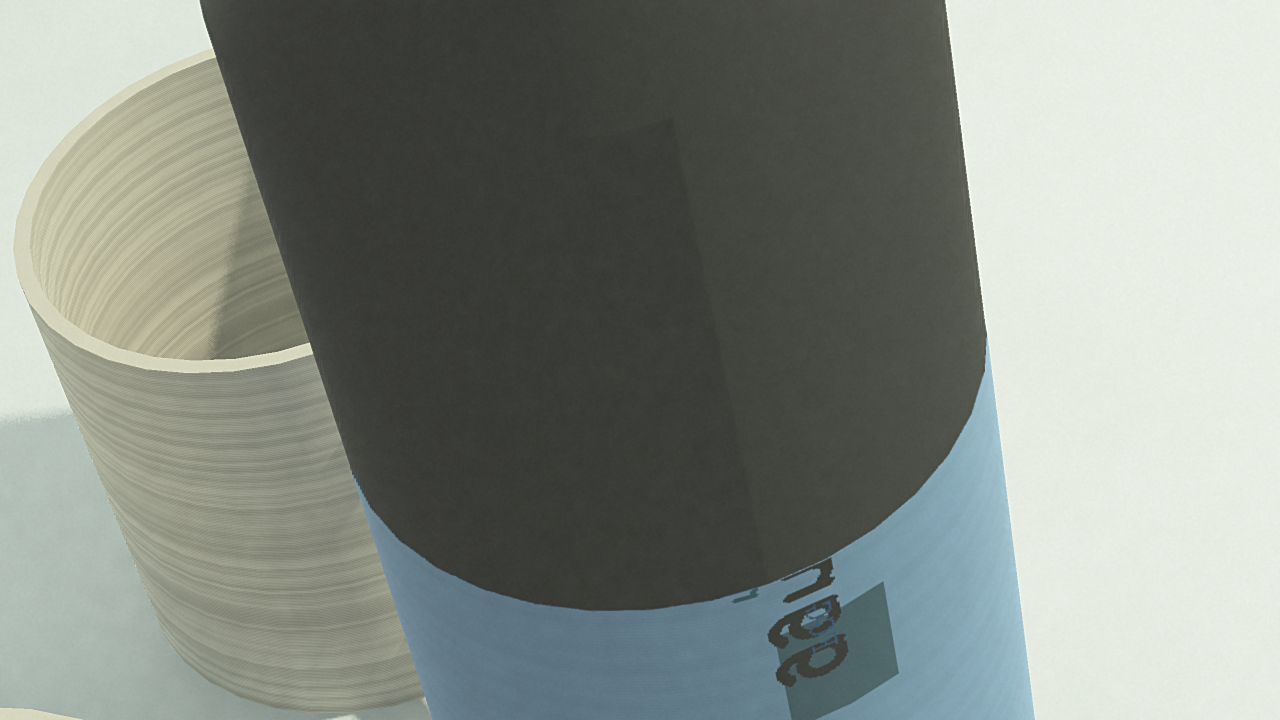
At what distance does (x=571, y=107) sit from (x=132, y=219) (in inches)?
11.02

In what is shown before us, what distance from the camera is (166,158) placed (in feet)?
2.017

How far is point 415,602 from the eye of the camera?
0.430 meters

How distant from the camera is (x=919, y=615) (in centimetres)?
42.5

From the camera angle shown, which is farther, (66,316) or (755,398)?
(66,316)

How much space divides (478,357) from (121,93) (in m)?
0.244

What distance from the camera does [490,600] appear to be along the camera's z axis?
1.353ft

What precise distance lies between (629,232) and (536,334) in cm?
1.9

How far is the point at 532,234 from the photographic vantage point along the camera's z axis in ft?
1.183

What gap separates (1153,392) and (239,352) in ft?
0.599

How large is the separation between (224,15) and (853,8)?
7.3 cm

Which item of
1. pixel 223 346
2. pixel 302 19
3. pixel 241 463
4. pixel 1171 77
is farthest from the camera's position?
pixel 1171 77

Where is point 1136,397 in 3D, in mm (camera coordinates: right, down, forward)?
(97, 7, 631)

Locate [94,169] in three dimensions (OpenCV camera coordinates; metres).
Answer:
(-0.102, -0.036, 0.602)

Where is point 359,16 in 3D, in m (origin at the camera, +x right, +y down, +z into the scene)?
(-0.031, -0.038, 0.353)

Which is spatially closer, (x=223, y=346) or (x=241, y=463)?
(x=241, y=463)

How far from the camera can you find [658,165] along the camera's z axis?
1.165ft

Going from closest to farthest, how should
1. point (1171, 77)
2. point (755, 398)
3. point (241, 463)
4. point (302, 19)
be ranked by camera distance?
point (302, 19), point (755, 398), point (241, 463), point (1171, 77)

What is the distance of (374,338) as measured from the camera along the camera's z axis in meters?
0.386

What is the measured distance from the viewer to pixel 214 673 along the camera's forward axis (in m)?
0.613

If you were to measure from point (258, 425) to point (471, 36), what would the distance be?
0.214 m

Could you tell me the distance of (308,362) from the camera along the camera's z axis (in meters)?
0.544

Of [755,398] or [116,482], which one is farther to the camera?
[116,482]
